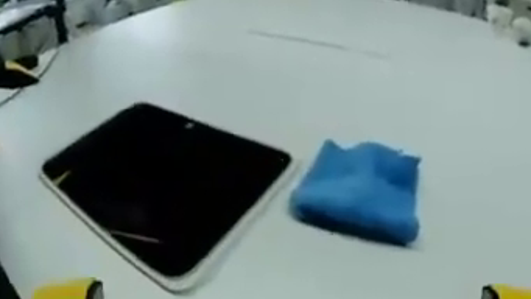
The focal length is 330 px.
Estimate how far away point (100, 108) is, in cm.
39.3
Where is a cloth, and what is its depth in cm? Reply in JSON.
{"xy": [358, 190], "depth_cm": 23.7}
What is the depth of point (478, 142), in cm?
31.9
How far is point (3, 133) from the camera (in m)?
0.35
